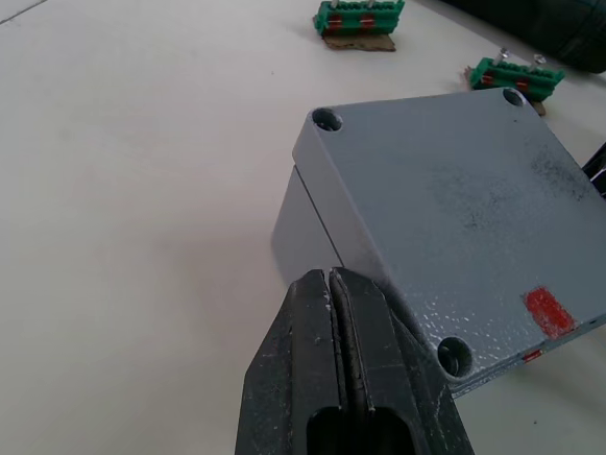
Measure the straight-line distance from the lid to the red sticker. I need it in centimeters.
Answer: 3.4
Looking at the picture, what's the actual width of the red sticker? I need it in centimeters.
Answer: 1.2
